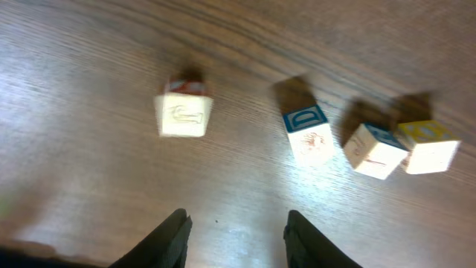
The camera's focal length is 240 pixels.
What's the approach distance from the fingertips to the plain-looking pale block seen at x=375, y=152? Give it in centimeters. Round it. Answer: approx. 9 centimeters
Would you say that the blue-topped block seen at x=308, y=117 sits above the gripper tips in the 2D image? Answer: yes
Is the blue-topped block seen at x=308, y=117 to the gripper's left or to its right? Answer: right
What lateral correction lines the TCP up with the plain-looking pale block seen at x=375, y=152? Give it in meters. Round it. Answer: right 0.11 meters
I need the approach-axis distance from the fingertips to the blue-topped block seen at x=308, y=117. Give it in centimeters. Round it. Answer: approx. 10 centimeters
